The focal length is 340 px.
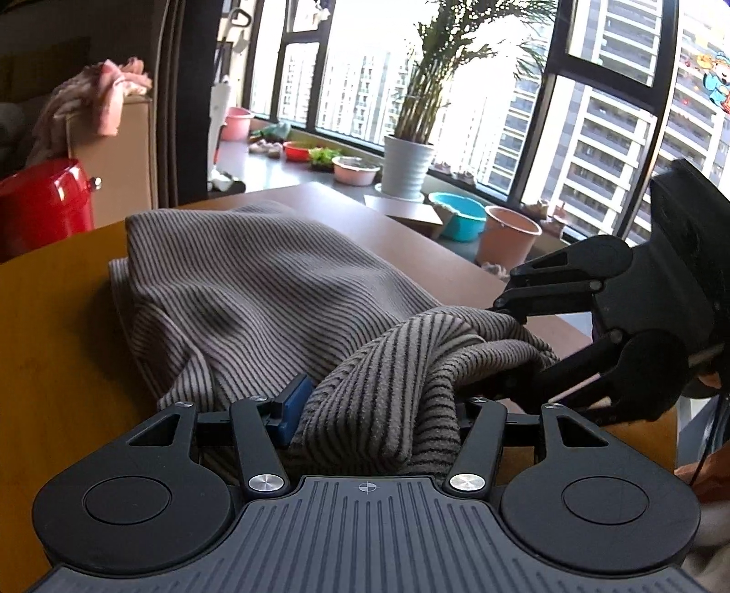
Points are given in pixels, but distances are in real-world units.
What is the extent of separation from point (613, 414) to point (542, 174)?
213.0 cm

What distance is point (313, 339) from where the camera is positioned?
0.18 metres

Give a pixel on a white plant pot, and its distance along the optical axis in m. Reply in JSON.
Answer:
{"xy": [408, 166], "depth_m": 1.855}

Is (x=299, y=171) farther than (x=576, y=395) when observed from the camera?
Yes

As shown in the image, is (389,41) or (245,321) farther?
(389,41)

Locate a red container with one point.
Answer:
(46, 200)

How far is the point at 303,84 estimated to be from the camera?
2.77 meters

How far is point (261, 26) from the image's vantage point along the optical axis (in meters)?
2.78

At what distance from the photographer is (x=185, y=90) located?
40.13 inches

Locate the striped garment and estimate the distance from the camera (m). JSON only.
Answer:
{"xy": [256, 292], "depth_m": 0.209}

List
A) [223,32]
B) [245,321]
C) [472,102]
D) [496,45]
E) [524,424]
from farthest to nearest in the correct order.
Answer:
1. [472,102]
2. [496,45]
3. [223,32]
4. [245,321]
5. [524,424]

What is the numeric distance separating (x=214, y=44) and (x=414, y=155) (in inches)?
48.67

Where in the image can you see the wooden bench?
(49, 329)

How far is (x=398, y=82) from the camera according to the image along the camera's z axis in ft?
7.14

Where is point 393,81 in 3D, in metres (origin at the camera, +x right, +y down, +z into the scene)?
(0.199, -1.667, 2.197)

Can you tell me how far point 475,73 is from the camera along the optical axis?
173.0 centimetres

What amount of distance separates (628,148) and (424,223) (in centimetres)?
139.3

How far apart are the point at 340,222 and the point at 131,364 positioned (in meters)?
0.29

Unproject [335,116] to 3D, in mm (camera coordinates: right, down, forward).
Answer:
(-280, -1643, 2697)

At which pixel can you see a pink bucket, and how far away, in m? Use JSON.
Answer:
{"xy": [509, 240], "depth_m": 1.486}

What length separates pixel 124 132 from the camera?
2.024ft

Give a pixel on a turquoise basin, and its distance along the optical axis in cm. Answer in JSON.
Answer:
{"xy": [458, 221], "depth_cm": 170.1}

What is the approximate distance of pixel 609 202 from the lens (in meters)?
1.62
